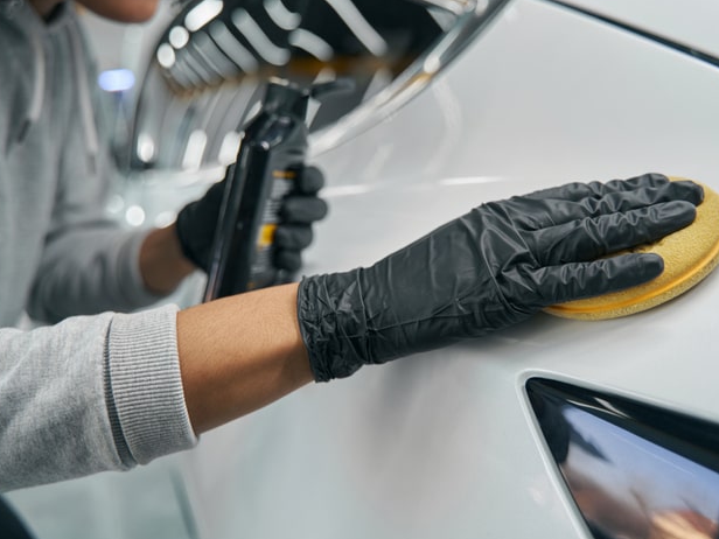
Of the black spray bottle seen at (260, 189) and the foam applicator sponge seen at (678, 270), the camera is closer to the foam applicator sponge.
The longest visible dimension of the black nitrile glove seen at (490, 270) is 230 mm.
